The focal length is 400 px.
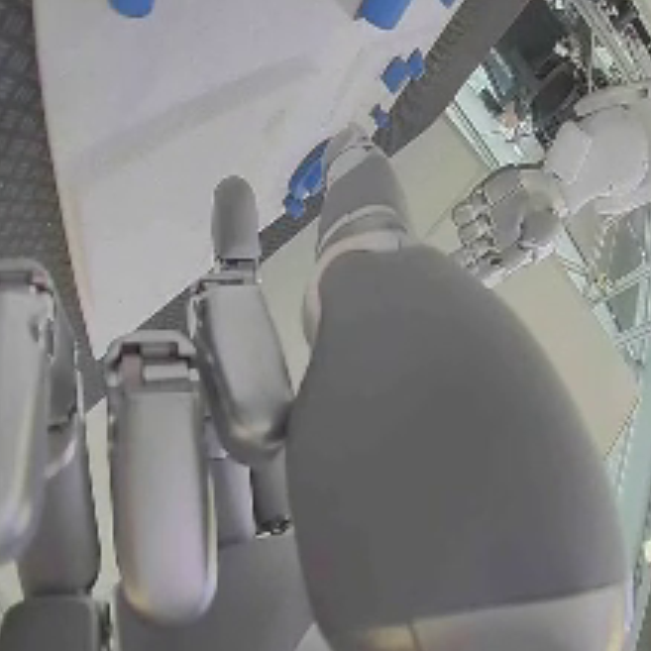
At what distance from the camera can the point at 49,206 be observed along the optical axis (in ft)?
0.501

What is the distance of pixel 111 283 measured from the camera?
10.01 inches

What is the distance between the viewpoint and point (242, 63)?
0.178 m

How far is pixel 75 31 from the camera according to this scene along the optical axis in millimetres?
99

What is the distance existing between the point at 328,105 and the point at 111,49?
215 mm

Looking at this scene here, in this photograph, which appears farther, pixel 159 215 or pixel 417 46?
pixel 417 46

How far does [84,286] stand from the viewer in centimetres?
22.7

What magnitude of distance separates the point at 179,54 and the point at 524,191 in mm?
369

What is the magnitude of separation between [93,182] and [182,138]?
51mm

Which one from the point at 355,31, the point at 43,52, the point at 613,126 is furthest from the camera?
the point at 613,126

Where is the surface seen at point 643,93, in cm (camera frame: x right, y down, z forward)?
(34.4, -19.3, 31.9)

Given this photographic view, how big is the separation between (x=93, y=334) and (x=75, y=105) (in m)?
0.203

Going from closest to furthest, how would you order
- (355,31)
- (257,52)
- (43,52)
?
(43,52) → (257,52) → (355,31)

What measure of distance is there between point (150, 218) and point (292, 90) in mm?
112

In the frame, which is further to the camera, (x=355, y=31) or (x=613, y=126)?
(x=613, y=126)

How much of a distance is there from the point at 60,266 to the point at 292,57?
0.531ft

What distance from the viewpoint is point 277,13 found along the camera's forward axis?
0.166 metres

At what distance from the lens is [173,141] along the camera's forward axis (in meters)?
0.188

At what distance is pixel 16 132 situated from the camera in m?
0.110

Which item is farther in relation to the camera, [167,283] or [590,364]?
[590,364]

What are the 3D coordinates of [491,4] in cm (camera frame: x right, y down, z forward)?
(22.1, -33.3, 42.8)

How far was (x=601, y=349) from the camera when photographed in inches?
51.52

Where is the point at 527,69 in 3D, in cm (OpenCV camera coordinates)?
(93.5, -92.7, 154.3)
